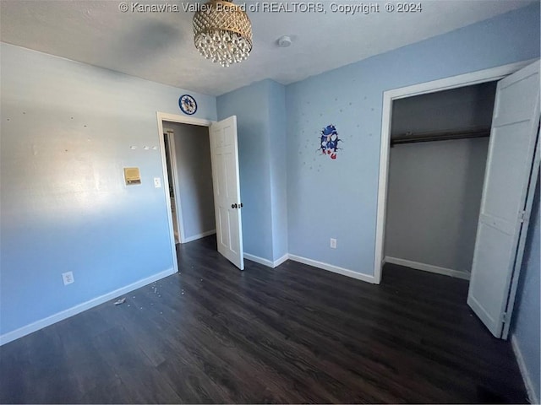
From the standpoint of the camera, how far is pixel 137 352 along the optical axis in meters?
1.69

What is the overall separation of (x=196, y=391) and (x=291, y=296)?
119 centimetres

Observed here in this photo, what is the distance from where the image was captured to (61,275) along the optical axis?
6.77 ft

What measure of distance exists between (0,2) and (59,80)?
2.31ft

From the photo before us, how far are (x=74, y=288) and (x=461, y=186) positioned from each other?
4.12 m

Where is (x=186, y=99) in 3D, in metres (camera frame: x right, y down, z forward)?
(-1.09, -1.34, 2.88)

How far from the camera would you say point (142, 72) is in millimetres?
2334

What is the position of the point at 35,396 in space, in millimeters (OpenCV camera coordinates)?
(-1461, 1210, 1384)

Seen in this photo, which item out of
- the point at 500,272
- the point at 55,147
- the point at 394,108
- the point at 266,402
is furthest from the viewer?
the point at 394,108

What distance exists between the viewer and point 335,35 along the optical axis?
69.8 inches

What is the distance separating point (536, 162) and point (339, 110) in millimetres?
1597

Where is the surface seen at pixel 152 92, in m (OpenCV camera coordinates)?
(-1.36, -1.27, 2.57)

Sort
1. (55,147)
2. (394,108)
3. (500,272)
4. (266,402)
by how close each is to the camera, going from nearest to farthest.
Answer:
(266,402) < (500,272) < (55,147) < (394,108)

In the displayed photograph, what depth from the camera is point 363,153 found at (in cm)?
237

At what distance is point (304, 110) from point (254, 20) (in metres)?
1.31

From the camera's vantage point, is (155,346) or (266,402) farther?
(155,346)

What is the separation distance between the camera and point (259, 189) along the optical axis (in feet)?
9.82

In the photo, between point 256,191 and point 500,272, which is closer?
point 500,272

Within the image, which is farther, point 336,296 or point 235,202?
point 235,202

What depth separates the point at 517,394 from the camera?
4.20ft

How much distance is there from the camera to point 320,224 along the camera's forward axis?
2.84m

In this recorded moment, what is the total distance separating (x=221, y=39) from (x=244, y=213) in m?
2.29

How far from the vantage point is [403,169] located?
9.11ft
